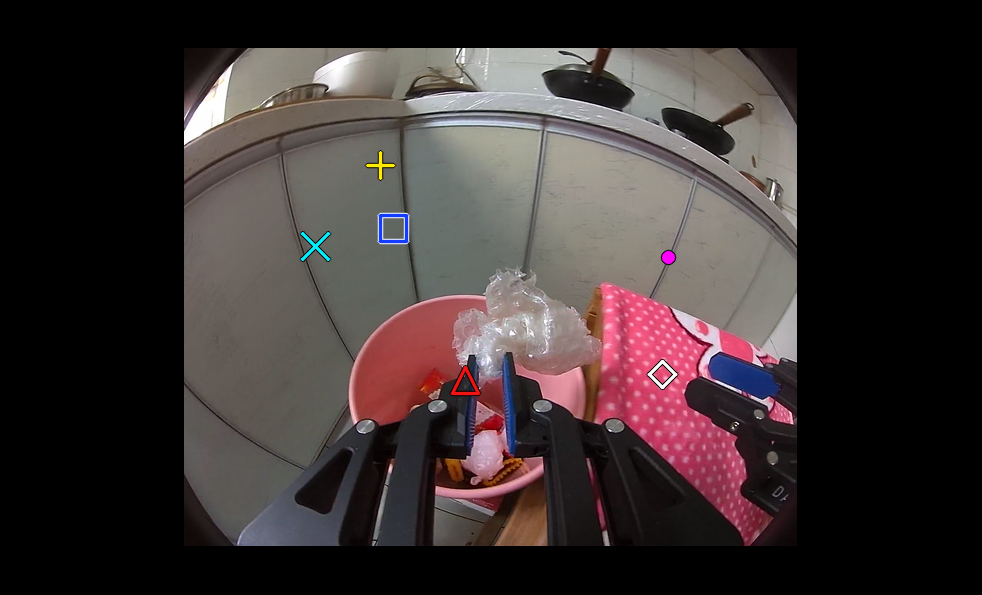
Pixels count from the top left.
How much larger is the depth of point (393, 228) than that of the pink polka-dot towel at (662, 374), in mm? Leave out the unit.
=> 408
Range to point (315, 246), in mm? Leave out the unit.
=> 363
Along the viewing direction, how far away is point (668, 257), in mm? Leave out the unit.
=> 493
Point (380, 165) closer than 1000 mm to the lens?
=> Yes.
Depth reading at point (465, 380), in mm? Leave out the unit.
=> 96
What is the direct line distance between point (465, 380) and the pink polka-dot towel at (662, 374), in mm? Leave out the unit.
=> 233
